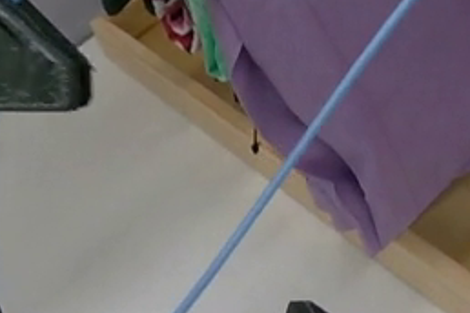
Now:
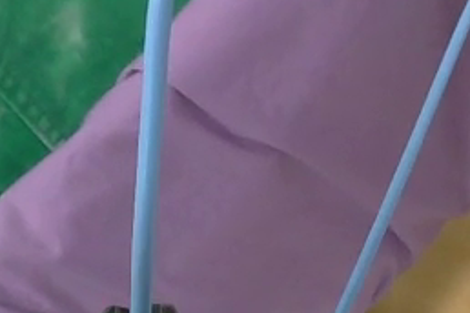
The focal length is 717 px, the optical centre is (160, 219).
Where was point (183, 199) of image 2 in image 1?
out of view
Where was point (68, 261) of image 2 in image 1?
out of view
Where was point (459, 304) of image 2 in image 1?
out of view
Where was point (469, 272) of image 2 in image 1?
out of view
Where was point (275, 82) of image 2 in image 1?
out of view
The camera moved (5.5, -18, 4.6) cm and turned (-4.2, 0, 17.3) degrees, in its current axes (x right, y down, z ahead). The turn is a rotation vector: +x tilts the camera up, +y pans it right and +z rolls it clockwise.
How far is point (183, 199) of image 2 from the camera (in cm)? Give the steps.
In image 1: out of view, so can't triangulate
Estimated depth ~ 26.5 cm
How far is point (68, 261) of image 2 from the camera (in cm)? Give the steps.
In image 1: out of view, so can't triangulate
Estimated depth ~ 25.0 cm
